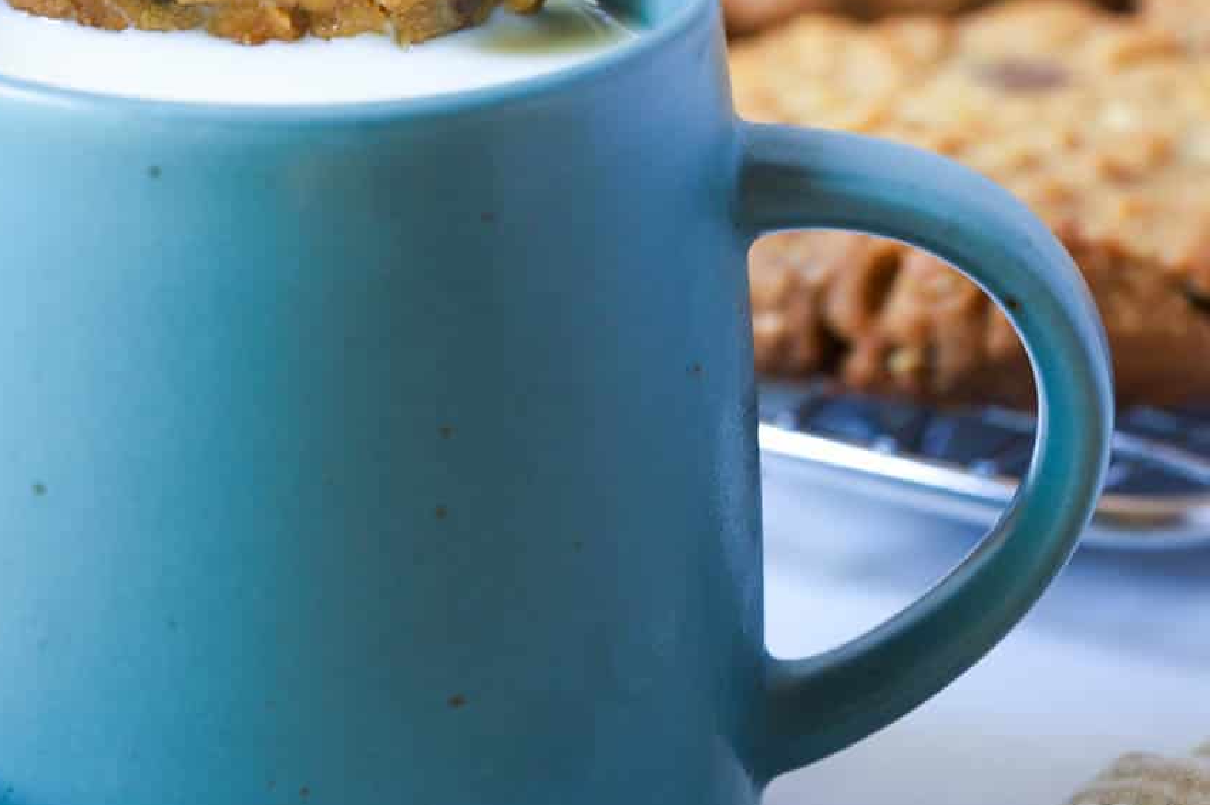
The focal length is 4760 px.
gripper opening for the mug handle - 1.4 inches
